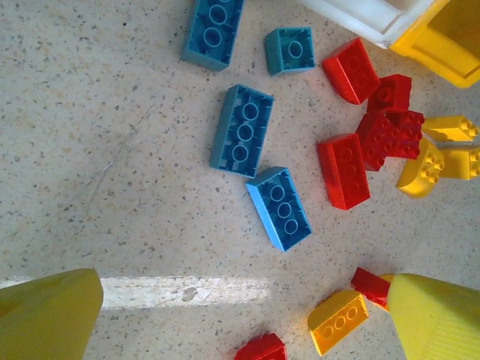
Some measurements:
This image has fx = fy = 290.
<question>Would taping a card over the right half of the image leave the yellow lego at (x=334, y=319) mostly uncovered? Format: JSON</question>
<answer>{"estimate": "no"}</answer>
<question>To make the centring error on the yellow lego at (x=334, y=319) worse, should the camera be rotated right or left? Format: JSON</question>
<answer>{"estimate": "left"}</answer>
